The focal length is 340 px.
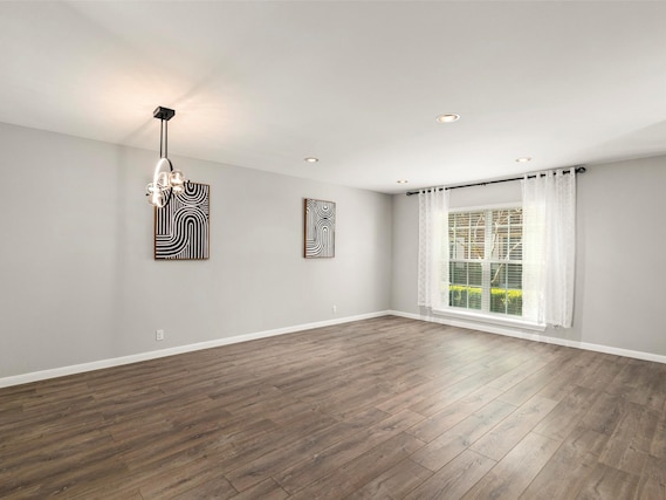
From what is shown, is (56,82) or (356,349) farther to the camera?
(356,349)

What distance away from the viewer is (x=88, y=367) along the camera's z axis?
3617 millimetres

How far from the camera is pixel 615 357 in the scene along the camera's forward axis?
4.47m

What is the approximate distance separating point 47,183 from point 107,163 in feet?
1.98

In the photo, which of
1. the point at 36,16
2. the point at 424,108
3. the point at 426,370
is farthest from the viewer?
the point at 426,370

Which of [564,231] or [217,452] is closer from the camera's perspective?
[217,452]

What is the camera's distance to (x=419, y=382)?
352cm

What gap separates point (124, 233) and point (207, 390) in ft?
6.78

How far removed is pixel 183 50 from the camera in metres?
2.04

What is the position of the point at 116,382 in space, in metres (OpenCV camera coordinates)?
(-2.15, 1.31, 3.33)

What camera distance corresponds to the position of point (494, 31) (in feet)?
6.23

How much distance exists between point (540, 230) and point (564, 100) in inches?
111

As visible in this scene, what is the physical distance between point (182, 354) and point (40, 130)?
2.88 meters

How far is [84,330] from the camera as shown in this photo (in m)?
3.61

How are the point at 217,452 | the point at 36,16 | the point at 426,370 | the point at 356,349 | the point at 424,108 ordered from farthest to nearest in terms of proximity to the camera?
the point at 356,349 > the point at 426,370 > the point at 424,108 > the point at 217,452 > the point at 36,16

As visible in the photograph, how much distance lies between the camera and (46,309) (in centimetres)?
339

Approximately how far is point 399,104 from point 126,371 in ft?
12.5

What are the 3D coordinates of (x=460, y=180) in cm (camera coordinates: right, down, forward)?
(213, -116, 586)

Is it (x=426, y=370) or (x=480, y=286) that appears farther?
(x=480, y=286)

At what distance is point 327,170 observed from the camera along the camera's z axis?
16.9ft

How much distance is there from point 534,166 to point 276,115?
3783 mm

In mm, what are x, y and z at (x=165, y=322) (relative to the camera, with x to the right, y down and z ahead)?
(-2072, 897, 4180)

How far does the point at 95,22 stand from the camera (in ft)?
5.86
